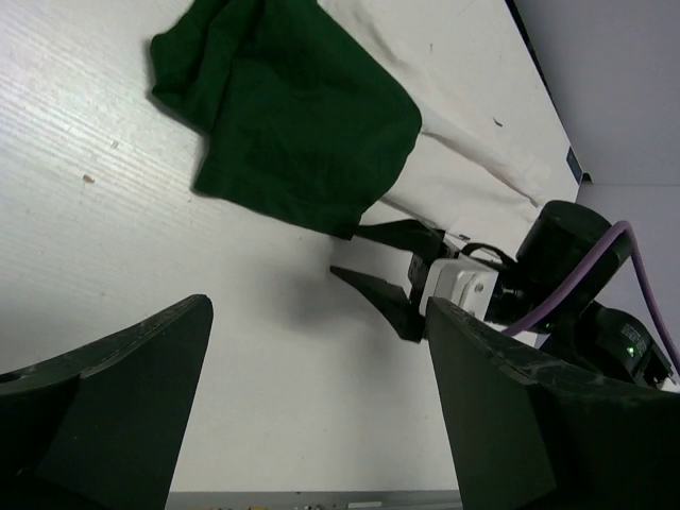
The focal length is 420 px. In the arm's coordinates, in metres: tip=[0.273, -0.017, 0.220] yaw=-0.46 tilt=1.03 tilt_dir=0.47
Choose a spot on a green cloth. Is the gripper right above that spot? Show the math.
Green cloth: at (312, 128)
Spot straight below the gripper: (124, 256)
Gap right in the image ≈ 0.150 m
Gap up in the image ≈ 0.102 m
Image right, in the arm's axes = (cos(yaw), sin(yaw)) = (cos(-0.46), sin(-0.46)) = (0.896, -0.444)
Image up, in the arm's axes = (-sin(yaw), cos(yaw)) = (0.444, 0.896)
Move = gap right × image right + gap up × image up = 0.150 × (0.896, -0.444) + 0.102 × (0.444, 0.896) = (0.180, 0.025) m
New position = tip + move = (0.273, -0.017) + (0.180, 0.025) = (0.453, 0.008) m
Distance to move = √(0.180² + 0.025²) = 0.182 m
Lined up (within 0.02 m)? 0.182 ≥ 0.02, so no
